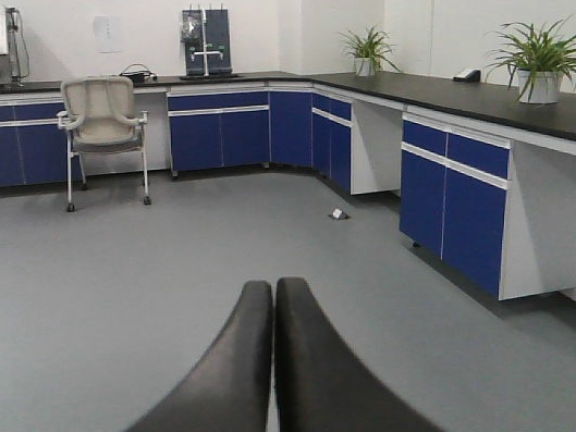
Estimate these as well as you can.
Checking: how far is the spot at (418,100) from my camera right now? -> 7.9 feet
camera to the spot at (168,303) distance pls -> 7.2 feet
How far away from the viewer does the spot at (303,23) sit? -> 13.3 feet
